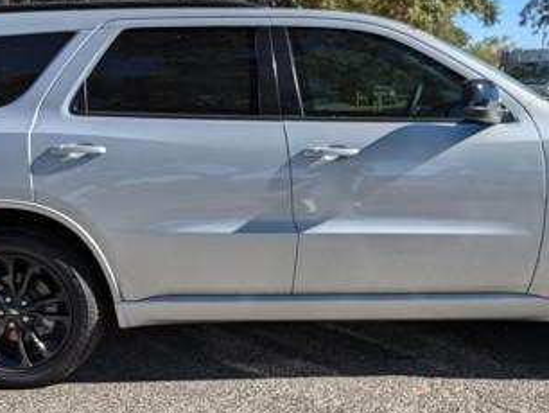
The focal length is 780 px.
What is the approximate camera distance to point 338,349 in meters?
4.34

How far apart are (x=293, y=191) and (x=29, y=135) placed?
4.17 ft

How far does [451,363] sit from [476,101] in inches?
55.1

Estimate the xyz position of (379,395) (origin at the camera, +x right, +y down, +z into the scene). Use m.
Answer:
(0.51, 0.91, 3.70)

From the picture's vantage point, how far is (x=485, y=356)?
4160 mm

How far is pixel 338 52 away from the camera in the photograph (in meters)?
3.89

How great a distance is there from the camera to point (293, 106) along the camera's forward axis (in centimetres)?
379

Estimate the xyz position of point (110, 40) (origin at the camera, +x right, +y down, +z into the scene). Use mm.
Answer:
(-796, -805, 3936)

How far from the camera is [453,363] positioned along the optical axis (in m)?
4.07

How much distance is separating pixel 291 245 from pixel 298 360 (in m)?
0.80

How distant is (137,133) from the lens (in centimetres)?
378

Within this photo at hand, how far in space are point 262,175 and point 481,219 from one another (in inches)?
41.9

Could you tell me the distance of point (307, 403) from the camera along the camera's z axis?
12.0 ft

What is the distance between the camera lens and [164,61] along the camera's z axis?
3.92 m

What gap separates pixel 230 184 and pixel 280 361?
3.53 ft

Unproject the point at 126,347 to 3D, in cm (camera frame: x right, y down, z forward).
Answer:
(-84, 81, 450)

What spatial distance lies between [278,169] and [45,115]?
1.14m

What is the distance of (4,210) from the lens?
388cm
